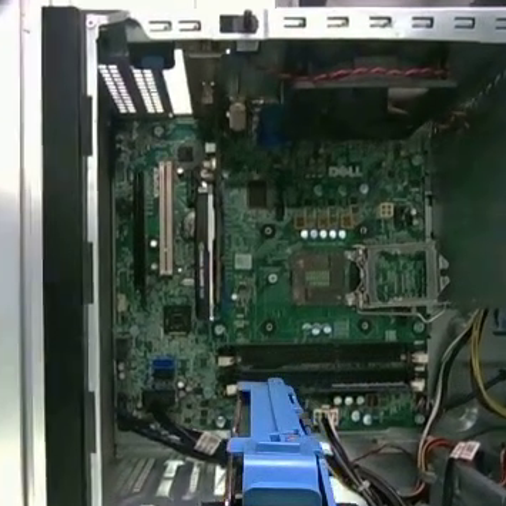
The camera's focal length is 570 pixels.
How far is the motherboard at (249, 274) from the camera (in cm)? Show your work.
Real size ≈ 24.7 cm
Endpoints: (116, 274), (436, 274)
Apparent size = 436 - 116 = 320 px
Depth = focal length × real size / apparent size = 570 × 24.7 / 320 = 44.0 cm
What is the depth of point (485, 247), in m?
0.362
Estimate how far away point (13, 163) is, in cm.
46.1
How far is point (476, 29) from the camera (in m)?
0.290
